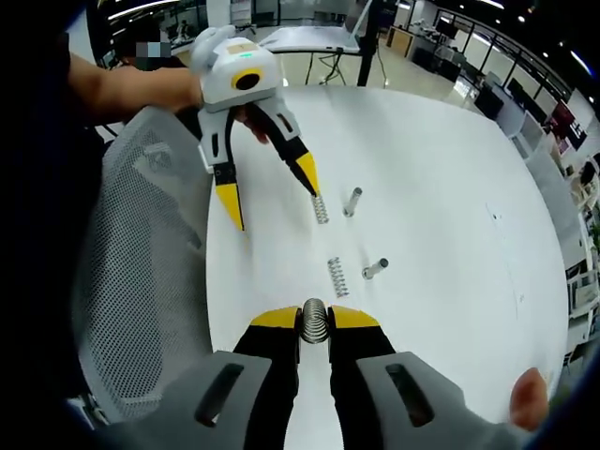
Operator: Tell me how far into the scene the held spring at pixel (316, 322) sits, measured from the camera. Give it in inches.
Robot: 4.3 inches
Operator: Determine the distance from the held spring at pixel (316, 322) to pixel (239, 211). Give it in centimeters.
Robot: 12.7 centimeters
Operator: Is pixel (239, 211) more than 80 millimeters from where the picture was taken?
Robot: yep
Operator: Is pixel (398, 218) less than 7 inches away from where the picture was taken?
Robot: nope
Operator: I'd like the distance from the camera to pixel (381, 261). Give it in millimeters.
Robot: 203 millimeters
